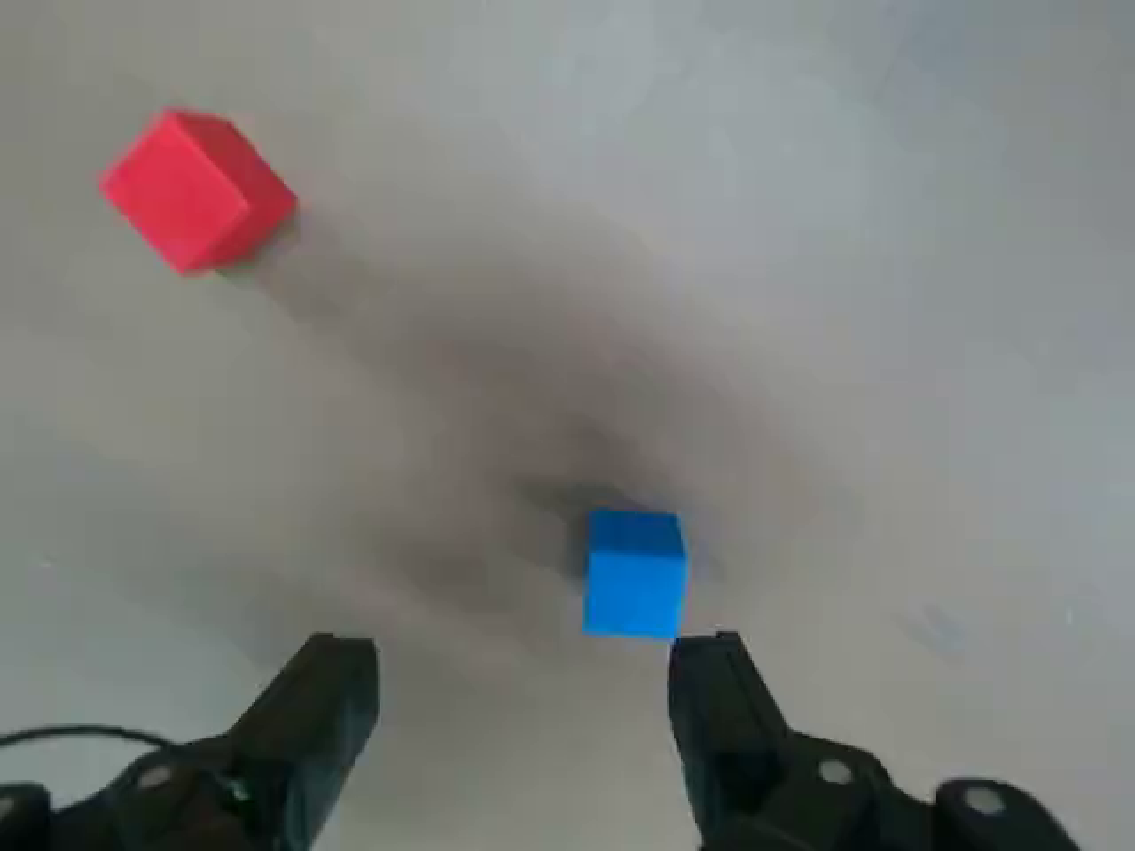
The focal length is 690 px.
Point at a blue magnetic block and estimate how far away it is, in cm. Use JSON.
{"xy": [634, 569], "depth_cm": 24.5}
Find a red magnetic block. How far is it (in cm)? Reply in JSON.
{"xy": [195, 188], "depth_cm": 20.2}
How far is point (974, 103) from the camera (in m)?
0.224
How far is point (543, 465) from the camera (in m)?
0.273
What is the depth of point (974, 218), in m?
0.236
